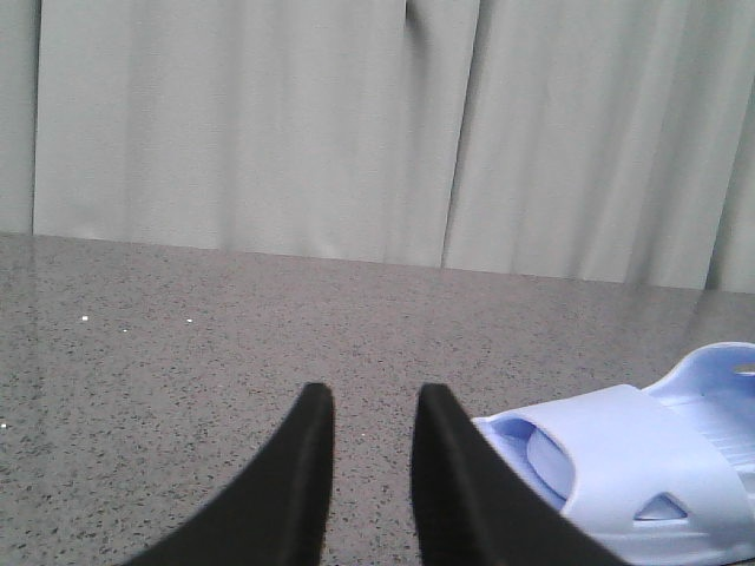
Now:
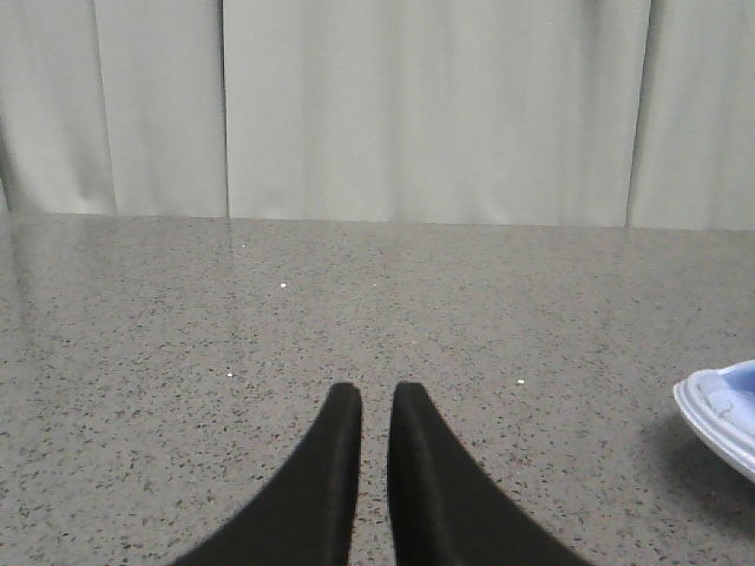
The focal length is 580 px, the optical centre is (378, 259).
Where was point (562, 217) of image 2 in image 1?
[386, 255]
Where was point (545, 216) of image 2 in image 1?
[371, 253]
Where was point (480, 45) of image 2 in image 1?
[316, 86]
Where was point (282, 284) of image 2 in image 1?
[84, 317]
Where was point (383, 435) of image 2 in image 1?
[171, 491]
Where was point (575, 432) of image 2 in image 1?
[361, 477]
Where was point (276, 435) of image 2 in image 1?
[48, 497]
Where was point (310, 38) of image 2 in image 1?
[139, 55]
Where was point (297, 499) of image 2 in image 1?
on the gripper
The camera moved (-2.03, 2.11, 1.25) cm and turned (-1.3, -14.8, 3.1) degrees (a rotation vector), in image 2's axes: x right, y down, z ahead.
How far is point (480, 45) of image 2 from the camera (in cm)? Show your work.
Same point in image 1: (316, 86)
Lens distortion: small
Without the rotation = (316, 86) rotated by (1.3, 14.8, -3.1) degrees = (457, 70)
Parallax in y = 70 - 45 = 25 px
Pixels from centre = 70 - 259 = -189 px
Depth = (focal length * move down - pixels from centre * move ahead) / parallax = (580 * 2.11 - (-189) * 1.25) / 25 = (1223.8 - (-236.25)) / 25 = 1460.05 / 25 = 58.4 cm
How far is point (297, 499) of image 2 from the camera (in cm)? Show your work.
Same point in image 1: it moves with the camera, so can't triangulate
Depth: about 7.4 cm
